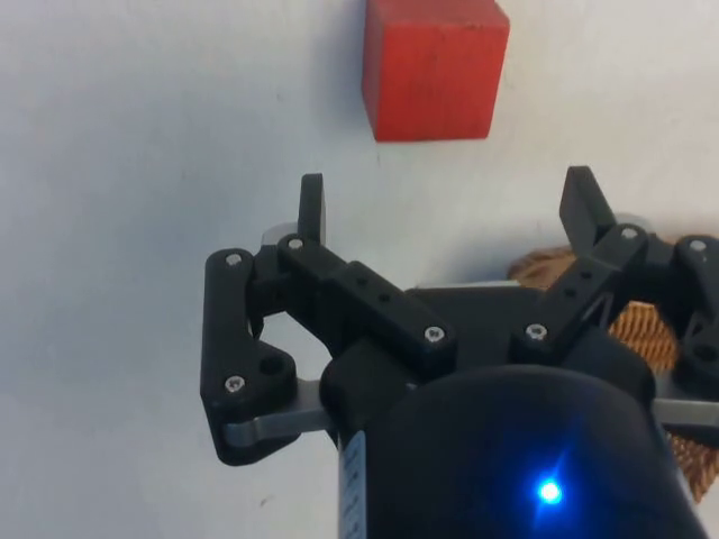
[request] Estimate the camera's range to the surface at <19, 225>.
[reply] 351 mm
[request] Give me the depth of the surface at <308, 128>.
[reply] 332 mm
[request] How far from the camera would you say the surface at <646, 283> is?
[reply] 175 mm
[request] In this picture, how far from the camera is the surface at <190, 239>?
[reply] 368 mm
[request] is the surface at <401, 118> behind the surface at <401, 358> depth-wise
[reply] Yep
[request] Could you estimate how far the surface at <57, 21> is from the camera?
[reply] 289 mm
